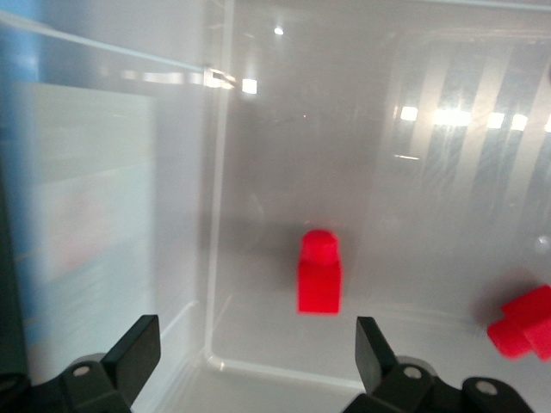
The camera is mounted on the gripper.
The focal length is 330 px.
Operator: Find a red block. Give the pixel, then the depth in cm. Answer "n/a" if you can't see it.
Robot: (319, 274), 23.0 centimetres
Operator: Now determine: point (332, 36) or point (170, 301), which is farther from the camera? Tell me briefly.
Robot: Farther: point (170, 301)
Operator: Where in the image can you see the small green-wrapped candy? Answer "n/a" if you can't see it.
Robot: n/a
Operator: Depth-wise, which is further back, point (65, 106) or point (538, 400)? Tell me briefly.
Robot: That's point (538, 400).
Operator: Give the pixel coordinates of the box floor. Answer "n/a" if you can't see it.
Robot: (344, 155)
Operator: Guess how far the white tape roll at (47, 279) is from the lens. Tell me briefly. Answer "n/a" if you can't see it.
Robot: n/a
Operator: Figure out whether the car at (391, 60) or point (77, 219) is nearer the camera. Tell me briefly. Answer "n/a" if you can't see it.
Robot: n/a
